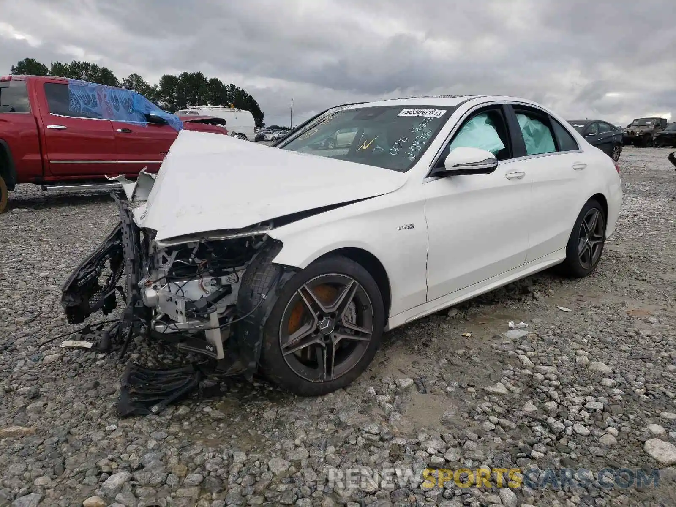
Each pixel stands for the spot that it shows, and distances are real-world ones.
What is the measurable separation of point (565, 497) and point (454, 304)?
4.80ft

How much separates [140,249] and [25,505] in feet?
4.47

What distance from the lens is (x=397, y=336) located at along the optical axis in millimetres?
3469

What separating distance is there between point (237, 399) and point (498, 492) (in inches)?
54.1

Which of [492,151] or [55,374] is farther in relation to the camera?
[492,151]

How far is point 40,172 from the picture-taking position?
7.38 metres

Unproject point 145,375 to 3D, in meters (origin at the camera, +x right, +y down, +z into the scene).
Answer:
(-1.06, 0.67, 2.71)

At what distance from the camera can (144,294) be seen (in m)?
2.44

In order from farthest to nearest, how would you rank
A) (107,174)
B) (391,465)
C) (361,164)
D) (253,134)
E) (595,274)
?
(253,134)
(107,174)
(595,274)
(361,164)
(391,465)

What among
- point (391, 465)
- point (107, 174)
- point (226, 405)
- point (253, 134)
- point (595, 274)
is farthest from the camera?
point (253, 134)

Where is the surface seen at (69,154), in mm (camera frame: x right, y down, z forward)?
(-4121, -1530, 7574)

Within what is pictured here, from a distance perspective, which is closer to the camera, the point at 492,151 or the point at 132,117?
the point at 492,151

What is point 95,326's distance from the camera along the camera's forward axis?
11.1ft

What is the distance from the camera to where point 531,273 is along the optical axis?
13.3 ft

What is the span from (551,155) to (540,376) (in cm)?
202

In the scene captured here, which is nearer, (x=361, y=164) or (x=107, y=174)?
(x=361, y=164)

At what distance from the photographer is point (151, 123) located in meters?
8.62

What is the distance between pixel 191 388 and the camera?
2.58 meters

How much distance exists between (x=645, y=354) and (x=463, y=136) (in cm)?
186

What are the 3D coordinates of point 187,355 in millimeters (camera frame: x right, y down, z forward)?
(-945, 637, 3090)

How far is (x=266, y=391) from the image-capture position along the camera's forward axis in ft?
9.02

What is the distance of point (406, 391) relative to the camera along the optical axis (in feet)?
9.11

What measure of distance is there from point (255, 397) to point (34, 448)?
1.04 meters
